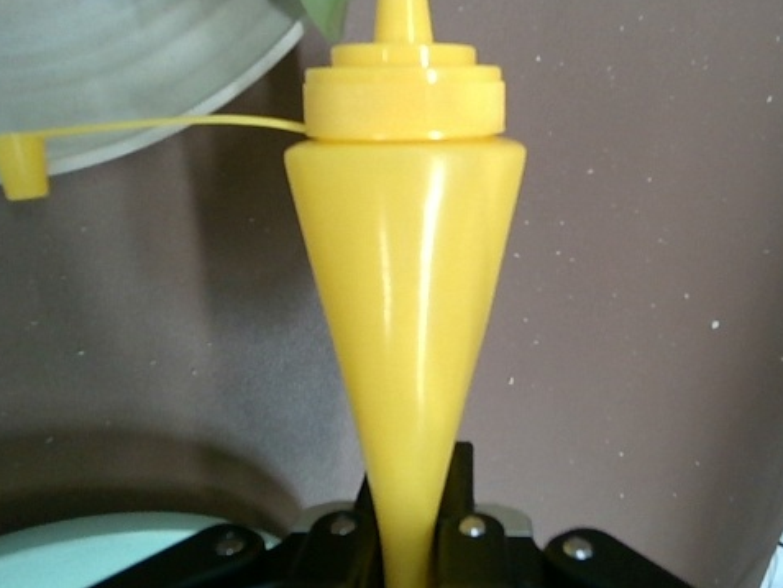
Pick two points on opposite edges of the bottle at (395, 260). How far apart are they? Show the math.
Real span ~ 3.7 cm
Endpoints: (305, 243), (495, 280)
Span in the image = sqrt((495 - 305)**2 + (280 - 243)**2) = 194 px
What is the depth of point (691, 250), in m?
0.30
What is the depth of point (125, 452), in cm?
20.4
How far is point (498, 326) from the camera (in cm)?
26.1
